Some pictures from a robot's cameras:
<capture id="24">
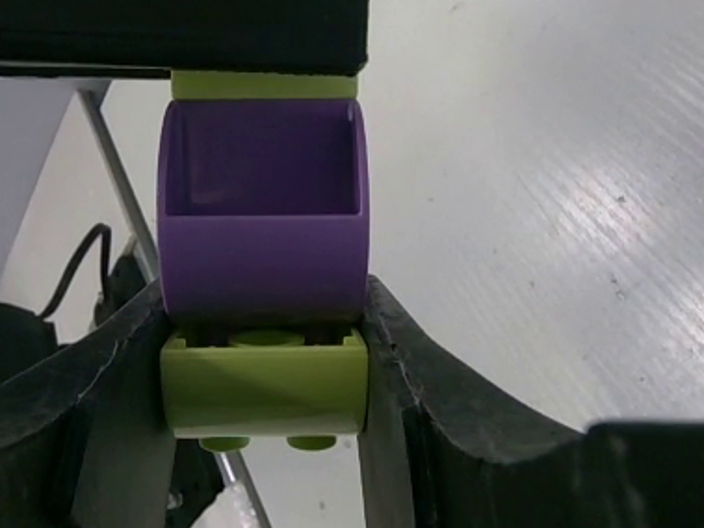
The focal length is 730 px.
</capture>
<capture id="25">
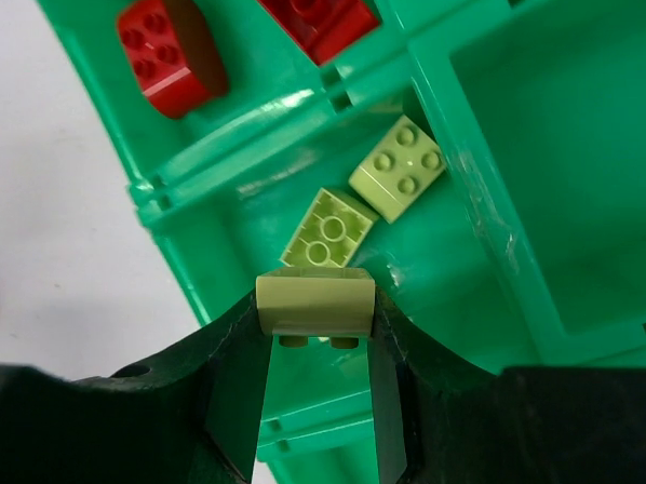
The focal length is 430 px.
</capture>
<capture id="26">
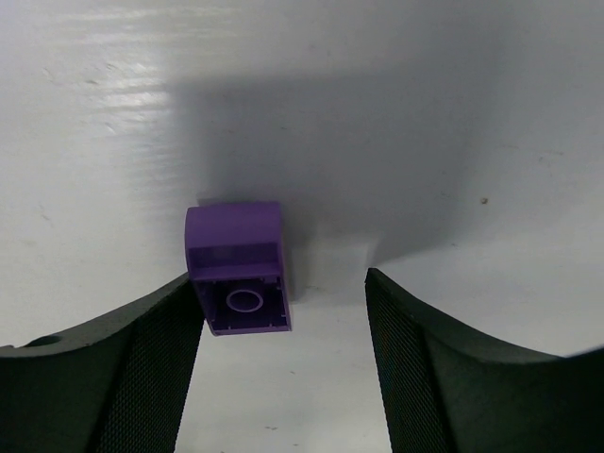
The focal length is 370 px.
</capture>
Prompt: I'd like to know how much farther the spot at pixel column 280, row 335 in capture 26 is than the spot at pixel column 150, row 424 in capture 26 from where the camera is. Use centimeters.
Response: 9.0 cm

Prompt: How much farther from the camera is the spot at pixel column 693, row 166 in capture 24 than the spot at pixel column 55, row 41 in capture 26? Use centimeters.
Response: 15.4 cm

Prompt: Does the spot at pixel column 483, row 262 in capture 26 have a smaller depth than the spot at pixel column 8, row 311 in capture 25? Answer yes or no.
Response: Yes

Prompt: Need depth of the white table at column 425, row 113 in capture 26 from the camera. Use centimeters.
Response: 10.9 cm

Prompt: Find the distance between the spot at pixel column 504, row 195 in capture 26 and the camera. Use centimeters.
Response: 13.1 cm

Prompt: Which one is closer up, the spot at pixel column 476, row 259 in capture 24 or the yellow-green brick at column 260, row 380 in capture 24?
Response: The yellow-green brick at column 260, row 380 in capture 24

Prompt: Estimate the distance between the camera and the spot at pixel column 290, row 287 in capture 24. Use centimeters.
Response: 11.6 cm

